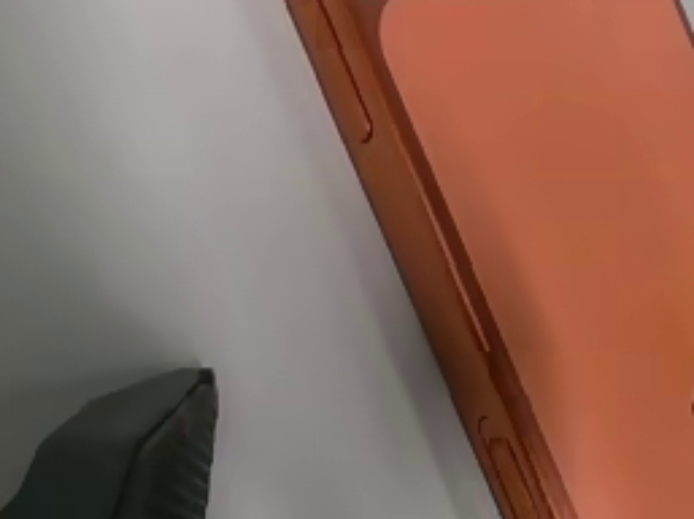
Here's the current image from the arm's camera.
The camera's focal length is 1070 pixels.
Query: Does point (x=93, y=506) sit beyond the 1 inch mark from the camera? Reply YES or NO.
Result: YES
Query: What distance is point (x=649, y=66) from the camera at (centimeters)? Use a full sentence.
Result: Looking through the camera, point (x=649, y=66) is about 15.6 centimeters away.
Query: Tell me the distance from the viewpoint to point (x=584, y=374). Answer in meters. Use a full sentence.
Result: Point (x=584, y=374) has a depth from the camera of 0.129 meters.
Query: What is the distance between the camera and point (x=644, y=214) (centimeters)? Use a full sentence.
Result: Point (x=644, y=214) is at a depth of 14.5 centimeters.
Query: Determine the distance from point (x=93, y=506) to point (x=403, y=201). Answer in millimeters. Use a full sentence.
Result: A straight line from point (x=93, y=506) to point (x=403, y=201) would be 59 millimeters long.
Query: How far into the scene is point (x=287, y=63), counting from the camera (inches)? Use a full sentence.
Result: The distance from the camera to point (x=287, y=63) is 4.9 inches.
